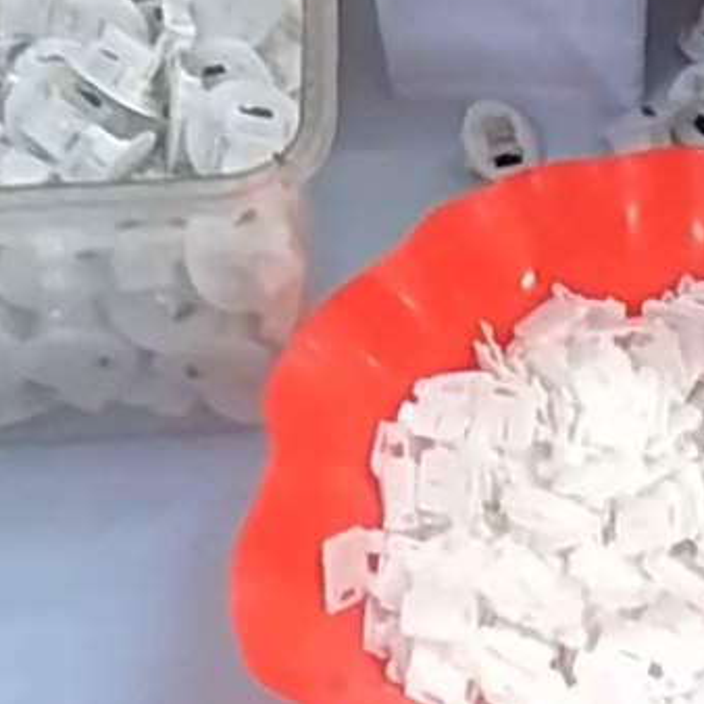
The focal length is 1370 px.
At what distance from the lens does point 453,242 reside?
41.4cm

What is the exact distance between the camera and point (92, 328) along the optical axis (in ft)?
1.306

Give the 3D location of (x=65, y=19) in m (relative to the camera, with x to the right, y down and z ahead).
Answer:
(-0.087, -0.102, 0.430)

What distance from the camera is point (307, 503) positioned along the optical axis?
37.3cm

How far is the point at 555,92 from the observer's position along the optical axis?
51.0 cm

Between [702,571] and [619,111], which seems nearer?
[702,571]

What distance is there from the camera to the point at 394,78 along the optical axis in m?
0.525

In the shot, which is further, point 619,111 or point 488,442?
point 619,111

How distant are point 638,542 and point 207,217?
0.150 m

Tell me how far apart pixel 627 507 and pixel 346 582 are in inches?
3.28

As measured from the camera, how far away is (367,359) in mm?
409

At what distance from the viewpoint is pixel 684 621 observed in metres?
0.375

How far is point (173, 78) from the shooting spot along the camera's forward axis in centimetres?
40.4

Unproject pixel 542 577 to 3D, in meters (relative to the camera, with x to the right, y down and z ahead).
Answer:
(0.052, 0.062, 0.372)

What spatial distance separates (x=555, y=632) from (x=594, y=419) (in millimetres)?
61

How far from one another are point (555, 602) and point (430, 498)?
47mm

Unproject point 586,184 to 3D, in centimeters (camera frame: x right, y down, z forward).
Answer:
(7.2, -5.2, 41.4)

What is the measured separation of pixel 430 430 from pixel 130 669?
111mm

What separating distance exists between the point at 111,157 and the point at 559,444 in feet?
0.490

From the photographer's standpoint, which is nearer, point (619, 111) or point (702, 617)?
point (702, 617)

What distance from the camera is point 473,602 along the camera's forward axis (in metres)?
0.368
